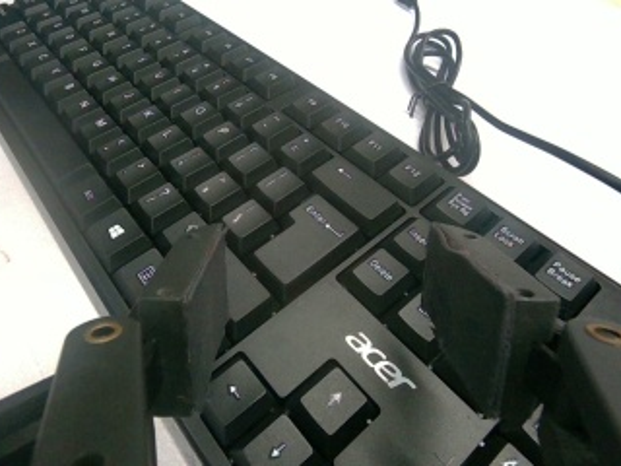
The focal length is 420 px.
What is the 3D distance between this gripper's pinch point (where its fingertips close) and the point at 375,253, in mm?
32

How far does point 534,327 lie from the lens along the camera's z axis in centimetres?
7.0

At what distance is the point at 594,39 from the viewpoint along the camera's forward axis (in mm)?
272

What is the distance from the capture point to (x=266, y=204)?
154mm

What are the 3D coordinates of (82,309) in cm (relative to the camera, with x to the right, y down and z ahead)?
(-8.3, 2.8, 14.9)

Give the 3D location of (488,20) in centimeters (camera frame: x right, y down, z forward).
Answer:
(11.8, -14.1, 28.5)

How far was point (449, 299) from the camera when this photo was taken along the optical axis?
0.087m

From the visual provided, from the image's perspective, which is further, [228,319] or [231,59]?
[231,59]

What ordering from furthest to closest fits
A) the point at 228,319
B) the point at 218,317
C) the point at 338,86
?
the point at 338,86 > the point at 228,319 > the point at 218,317

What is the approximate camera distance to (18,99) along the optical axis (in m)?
0.196

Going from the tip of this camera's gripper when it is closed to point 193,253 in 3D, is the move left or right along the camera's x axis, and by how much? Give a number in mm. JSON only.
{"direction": "left", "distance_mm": 27}

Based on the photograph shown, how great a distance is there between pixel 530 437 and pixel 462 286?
50mm

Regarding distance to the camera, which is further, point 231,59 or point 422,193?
point 231,59

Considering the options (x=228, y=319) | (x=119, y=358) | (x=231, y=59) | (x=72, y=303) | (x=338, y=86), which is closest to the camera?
(x=119, y=358)

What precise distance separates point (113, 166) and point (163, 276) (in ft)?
0.358

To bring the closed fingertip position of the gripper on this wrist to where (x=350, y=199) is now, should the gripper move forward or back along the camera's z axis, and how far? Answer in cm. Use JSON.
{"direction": "forward", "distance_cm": 3.9}

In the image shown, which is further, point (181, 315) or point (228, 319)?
point (228, 319)

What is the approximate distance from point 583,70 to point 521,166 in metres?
0.101

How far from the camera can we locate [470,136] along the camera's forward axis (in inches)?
6.79

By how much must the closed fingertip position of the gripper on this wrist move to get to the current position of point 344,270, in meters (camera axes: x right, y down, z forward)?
(0.008, 0.006, 0.025)

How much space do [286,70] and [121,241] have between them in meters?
0.117

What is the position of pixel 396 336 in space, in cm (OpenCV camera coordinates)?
(2.6, 3.1, 12.8)

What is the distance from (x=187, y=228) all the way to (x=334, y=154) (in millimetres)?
65

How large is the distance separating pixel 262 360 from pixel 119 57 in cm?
18.0

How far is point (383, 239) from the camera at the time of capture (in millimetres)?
145

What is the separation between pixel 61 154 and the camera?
0.171 m

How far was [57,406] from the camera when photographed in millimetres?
52
